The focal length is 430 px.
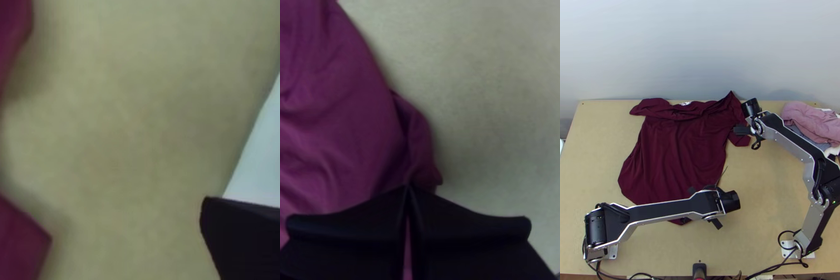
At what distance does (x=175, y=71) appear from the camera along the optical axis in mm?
213

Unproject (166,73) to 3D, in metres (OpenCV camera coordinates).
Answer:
(0.013, -0.032, 0.211)

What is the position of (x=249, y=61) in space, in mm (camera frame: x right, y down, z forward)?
(61, -41, 230)

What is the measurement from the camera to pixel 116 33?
0.207m

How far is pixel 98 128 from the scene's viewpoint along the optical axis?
0.192 m

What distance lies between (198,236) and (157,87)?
7.3 cm

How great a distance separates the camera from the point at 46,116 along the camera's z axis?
0.186m

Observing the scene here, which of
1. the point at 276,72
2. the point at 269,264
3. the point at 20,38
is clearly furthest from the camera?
the point at 276,72

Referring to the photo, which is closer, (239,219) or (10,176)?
(239,219)

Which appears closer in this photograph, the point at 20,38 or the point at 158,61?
the point at 20,38

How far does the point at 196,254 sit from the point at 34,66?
0.113 m

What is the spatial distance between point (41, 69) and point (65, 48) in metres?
0.016

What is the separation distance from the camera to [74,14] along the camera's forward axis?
0.667 ft

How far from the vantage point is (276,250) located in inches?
3.16

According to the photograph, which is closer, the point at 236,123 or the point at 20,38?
the point at 20,38

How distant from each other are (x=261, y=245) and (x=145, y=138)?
11.7 centimetres

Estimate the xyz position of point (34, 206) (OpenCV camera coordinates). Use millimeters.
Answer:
(-43, 28, 174)

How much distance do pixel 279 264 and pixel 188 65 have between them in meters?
0.150

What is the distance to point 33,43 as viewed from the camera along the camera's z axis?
0.192m

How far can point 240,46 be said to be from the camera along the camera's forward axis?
23.1 centimetres

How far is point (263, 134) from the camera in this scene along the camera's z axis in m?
0.200

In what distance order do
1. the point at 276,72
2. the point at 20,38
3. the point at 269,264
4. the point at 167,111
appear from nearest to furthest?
the point at 269,264 → the point at 20,38 → the point at 167,111 → the point at 276,72
